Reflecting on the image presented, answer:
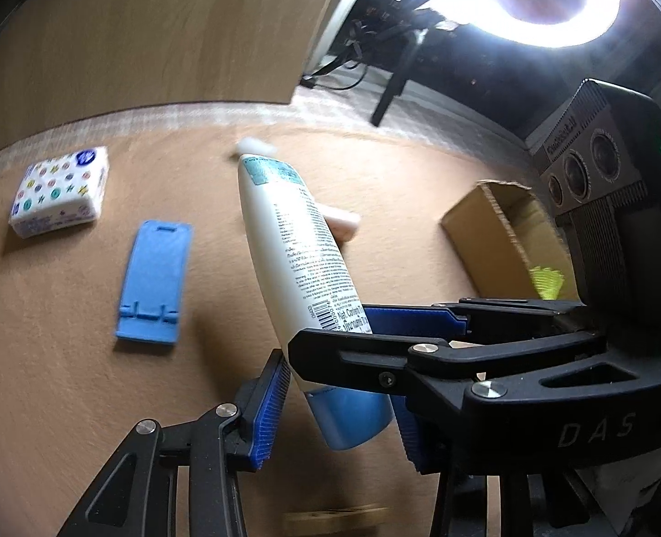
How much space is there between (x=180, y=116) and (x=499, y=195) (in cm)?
35.4

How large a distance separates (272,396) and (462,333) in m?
0.085

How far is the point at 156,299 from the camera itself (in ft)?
0.421

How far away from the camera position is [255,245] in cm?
10.5

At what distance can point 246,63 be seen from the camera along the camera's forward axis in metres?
0.214

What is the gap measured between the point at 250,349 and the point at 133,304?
2.78 inches

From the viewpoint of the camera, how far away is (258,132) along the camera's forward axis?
230mm

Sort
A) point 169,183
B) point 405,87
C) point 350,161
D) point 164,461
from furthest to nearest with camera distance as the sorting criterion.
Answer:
point 405,87 → point 350,161 → point 169,183 → point 164,461

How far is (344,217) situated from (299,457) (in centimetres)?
15.4

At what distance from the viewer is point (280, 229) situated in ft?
0.336

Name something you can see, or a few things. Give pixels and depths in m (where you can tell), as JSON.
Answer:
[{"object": "white lotion tube", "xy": [296, 245], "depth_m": 0.102}, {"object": "tissue pack", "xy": [61, 191]}, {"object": "open cardboard box", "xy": [505, 241], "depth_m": 0.207}, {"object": "blue phone stand", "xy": [154, 282], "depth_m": 0.131}]

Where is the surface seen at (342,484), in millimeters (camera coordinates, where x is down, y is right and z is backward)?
(121, 6, -122)

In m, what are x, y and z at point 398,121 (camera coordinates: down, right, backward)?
(-0.221, 0.100, -0.368)

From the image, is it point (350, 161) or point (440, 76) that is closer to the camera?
point (350, 161)

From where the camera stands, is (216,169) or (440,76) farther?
(440,76)

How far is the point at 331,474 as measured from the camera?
0.406 ft

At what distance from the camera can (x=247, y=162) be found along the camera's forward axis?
4.43 inches

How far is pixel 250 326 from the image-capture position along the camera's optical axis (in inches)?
5.89
